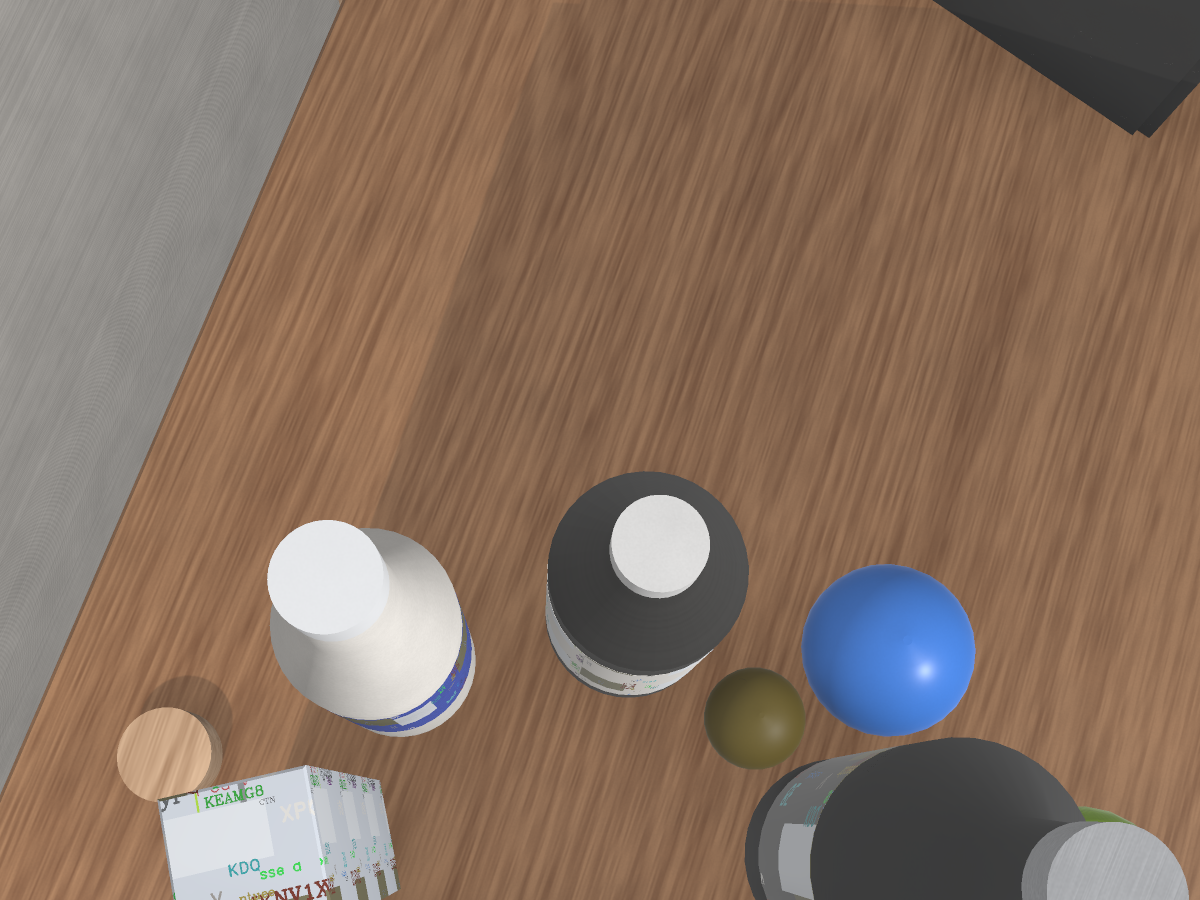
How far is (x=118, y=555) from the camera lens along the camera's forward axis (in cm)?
62.6

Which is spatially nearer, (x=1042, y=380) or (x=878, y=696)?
(x=878, y=696)

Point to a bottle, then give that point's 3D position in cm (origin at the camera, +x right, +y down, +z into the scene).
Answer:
(643, 582), at (1.3, 4.0, 46.0)

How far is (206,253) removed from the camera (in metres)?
1.386

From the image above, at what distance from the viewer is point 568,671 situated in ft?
2.038

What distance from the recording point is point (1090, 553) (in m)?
0.643

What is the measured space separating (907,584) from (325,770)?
0.782 feet

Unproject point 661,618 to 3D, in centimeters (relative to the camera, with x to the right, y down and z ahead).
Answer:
(2.0, 5.4, 48.6)

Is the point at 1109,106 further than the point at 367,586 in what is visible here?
Yes

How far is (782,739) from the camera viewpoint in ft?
1.918

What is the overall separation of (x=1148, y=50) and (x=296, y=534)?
430 millimetres

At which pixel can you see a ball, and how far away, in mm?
[754,718], 582 mm

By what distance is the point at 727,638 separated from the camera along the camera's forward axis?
629mm

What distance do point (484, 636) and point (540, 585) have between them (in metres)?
0.031

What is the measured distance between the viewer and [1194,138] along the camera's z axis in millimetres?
689

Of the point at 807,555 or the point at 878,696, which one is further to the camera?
the point at 807,555

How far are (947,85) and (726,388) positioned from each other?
0.177m

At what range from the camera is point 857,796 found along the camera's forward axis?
1.415ft

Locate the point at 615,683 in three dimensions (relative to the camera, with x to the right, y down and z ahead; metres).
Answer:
(0.006, 0.086, 0.565)
